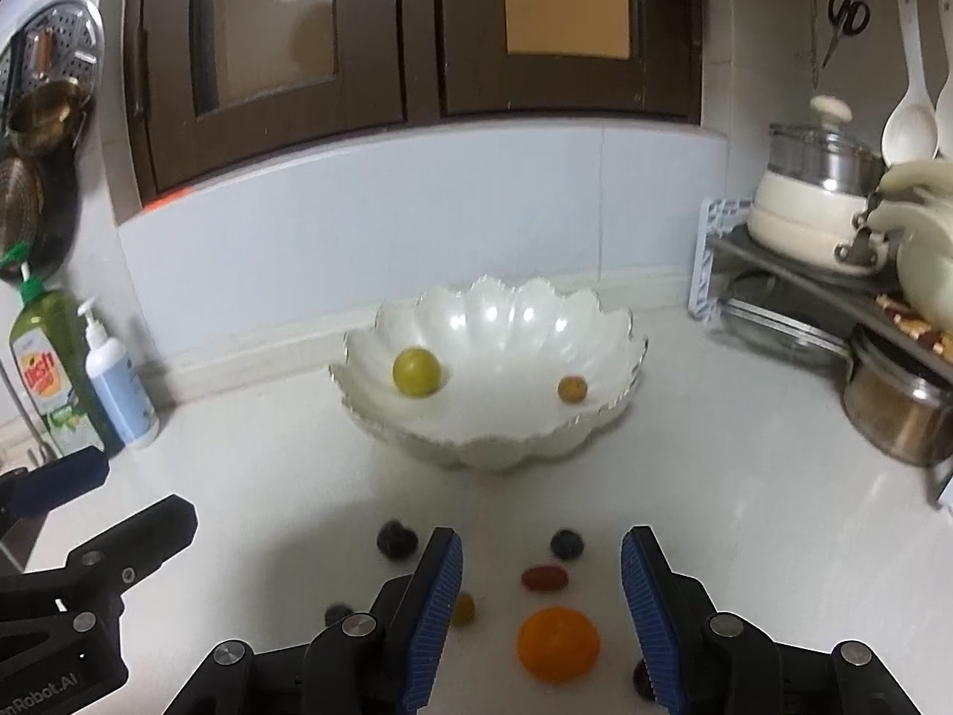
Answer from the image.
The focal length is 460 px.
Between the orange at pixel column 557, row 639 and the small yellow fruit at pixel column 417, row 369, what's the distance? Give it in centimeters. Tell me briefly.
28.6 cm

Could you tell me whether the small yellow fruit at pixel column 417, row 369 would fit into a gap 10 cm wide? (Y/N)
Y

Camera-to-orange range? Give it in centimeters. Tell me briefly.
Close to 22.0 cm.

